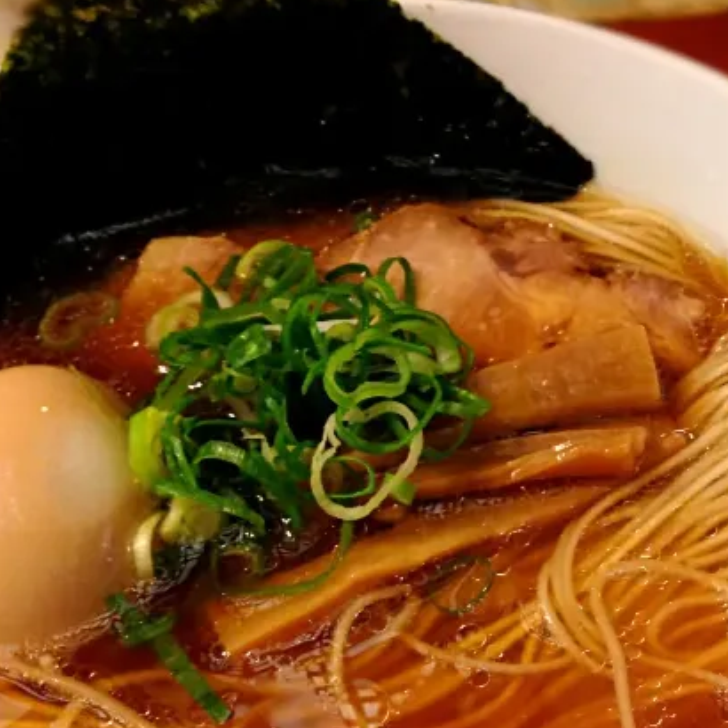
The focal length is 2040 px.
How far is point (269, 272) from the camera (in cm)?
34.4
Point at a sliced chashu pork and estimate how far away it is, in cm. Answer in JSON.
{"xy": [522, 286], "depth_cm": 35.5}
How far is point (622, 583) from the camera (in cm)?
33.5
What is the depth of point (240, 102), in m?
0.365
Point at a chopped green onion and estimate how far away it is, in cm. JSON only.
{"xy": [295, 398], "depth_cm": 32.4}
